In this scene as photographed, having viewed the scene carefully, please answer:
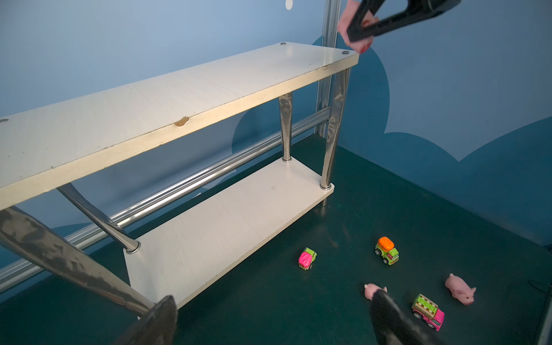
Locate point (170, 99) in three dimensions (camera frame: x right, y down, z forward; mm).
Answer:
(-120, -102, 229)

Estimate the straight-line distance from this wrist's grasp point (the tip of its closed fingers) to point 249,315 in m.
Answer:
0.34

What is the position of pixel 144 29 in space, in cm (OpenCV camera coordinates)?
(-23.9, -28.5, 36.4)

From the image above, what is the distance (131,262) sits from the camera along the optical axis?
40.4 centimetres

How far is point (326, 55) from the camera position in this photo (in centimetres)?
32.0

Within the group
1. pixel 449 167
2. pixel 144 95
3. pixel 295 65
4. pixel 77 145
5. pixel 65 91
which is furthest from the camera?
pixel 449 167

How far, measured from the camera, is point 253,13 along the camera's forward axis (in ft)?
1.52

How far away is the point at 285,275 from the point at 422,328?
391 millimetres

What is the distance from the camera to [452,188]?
56.3cm

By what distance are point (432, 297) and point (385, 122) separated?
46.9 centimetres

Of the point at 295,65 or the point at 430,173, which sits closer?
the point at 295,65

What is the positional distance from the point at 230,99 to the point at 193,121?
0.05 metres

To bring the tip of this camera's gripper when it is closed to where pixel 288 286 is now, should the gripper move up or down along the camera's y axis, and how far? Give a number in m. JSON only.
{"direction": "down", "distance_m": 0.140}

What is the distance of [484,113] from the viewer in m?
0.46

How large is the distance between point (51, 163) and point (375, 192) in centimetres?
65.0

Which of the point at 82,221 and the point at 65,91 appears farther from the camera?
the point at 82,221

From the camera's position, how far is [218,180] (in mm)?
631

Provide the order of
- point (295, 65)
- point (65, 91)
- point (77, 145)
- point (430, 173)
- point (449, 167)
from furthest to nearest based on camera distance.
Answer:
point (430, 173) → point (449, 167) → point (65, 91) → point (295, 65) → point (77, 145)

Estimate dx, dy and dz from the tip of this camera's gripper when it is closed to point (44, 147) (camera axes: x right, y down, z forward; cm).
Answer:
(-19.9, -8.8, 7.6)

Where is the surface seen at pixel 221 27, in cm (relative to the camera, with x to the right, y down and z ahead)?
(-11.4, -34.8, 43.8)

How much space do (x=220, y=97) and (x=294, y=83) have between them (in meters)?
0.10

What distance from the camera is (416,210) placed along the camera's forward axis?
1.743 feet

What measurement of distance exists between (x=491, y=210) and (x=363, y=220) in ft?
1.13

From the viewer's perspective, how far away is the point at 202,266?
1.280 feet

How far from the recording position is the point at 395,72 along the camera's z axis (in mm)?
544

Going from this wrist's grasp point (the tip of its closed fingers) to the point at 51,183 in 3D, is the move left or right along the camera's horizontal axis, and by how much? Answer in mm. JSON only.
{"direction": "left", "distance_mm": 174}

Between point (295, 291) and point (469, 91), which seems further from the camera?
point (469, 91)
